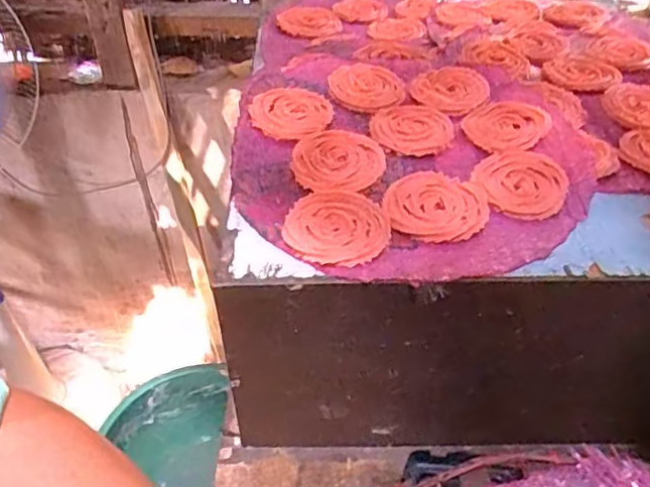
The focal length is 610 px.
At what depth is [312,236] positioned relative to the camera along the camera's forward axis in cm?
49.0

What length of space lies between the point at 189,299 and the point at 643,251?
120.0 centimetres

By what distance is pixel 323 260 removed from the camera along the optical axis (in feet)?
1.533

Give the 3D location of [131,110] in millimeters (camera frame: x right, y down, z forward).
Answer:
(-372, -256, 1165)

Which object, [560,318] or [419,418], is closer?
[560,318]

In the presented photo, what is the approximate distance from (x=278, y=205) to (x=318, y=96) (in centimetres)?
17.8

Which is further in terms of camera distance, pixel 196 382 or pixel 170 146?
pixel 196 382

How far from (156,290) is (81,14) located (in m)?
0.660

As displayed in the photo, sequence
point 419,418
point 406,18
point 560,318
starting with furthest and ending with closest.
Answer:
point 406,18 > point 419,418 > point 560,318

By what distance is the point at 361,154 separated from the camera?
1.811 ft

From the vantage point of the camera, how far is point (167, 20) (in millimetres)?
1070

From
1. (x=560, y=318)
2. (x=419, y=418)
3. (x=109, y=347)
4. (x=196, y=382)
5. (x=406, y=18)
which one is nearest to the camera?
(x=560, y=318)

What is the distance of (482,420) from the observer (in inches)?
21.94

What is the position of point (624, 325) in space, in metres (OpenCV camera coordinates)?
(0.240, 0.066, 0.484)

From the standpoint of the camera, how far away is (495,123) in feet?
1.954

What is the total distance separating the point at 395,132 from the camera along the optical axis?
59.0cm

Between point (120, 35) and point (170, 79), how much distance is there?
0.127 m

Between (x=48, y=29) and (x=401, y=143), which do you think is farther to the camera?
(x=48, y=29)

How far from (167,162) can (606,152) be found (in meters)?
0.864

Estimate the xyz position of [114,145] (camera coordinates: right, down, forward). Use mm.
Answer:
(-425, -197, 1224)

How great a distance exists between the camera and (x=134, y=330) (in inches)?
63.05

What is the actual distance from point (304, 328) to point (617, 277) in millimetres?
244

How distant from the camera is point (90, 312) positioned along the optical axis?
157.3 centimetres
